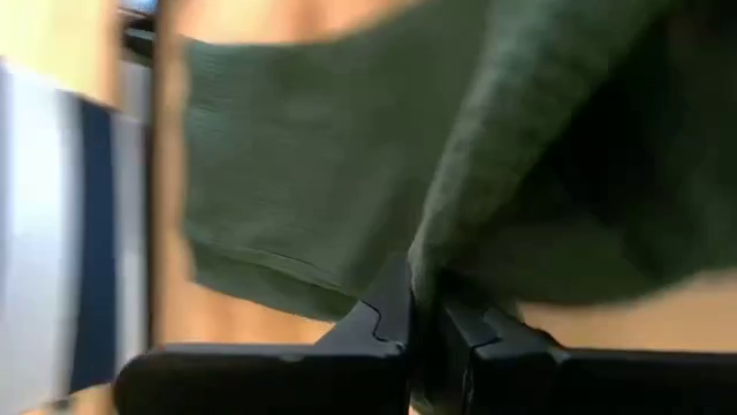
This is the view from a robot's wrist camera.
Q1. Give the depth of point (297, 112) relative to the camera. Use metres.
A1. 0.393 m

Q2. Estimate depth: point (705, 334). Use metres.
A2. 0.224 m

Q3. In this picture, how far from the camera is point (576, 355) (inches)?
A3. 1.4 in

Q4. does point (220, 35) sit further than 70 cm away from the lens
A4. Nope

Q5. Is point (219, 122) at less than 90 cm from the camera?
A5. Yep

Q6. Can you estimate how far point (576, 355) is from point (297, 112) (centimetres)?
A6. 38.9 cm

